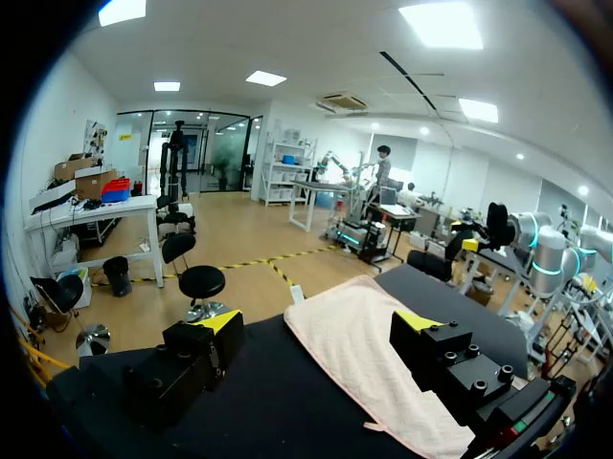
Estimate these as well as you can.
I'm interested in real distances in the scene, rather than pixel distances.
Input: What is the distance between point [342, 310] and point [296, 177], measured point to point? Roughly is fine.
Output: About 3.8 m apart.
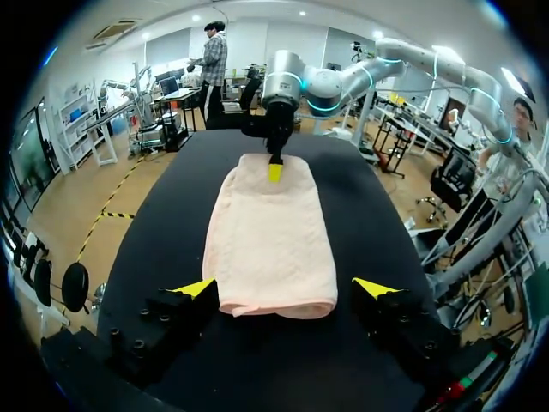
Input: What is the distance between point [165, 97] and point [209, 180], measured point to point? Roughly is fine.
Output: About 1.8 m apart.
